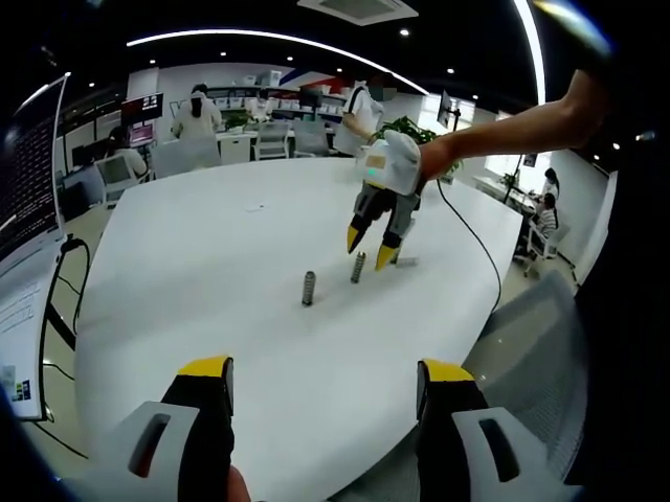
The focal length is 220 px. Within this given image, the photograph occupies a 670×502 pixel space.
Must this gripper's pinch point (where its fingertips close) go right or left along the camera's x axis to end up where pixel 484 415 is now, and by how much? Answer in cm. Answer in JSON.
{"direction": "right", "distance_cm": 5.2}

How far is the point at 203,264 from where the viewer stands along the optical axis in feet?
1.181

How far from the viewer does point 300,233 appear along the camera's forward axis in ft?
1.598

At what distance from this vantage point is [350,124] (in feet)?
4.673

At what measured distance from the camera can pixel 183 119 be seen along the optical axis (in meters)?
1.631

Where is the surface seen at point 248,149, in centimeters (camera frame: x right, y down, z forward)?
(-108.9, -150.1, 256.9)

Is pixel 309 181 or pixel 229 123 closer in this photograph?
pixel 309 181

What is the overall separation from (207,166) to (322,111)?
4.995 metres

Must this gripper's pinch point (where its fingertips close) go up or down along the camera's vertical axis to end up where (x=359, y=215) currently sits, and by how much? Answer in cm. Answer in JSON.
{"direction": "up", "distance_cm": 12.8}

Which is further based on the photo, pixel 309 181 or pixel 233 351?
pixel 309 181

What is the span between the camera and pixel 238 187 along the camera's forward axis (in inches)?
27.40

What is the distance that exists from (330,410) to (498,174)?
6.002 metres

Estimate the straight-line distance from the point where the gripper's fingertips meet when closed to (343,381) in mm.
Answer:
143

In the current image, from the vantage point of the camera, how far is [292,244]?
0.449 metres

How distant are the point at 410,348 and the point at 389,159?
0.249m

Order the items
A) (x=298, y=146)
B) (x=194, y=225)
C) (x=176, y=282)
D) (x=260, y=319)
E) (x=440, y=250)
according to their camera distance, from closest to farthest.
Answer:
(x=260, y=319)
(x=176, y=282)
(x=194, y=225)
(x=440, y=250)
(x=298, y=146)

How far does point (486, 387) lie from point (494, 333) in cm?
14.4

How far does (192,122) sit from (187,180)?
5.595ft

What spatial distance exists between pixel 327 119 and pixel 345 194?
544.9 cm

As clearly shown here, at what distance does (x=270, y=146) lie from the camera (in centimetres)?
274.2

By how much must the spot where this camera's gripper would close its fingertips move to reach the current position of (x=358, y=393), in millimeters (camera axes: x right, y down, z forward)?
(30, 94, 104)

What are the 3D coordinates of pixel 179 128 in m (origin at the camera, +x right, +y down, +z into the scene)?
(-1.643, -1.453, 1.685)

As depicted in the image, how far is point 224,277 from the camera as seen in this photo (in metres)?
0.342

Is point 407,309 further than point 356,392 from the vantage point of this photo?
Yes

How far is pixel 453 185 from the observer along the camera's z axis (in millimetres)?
1360

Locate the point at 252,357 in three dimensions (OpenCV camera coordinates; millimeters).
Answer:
(-93, 117, 240)

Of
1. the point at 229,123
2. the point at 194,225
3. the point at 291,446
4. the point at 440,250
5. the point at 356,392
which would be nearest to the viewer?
the point at 291,446
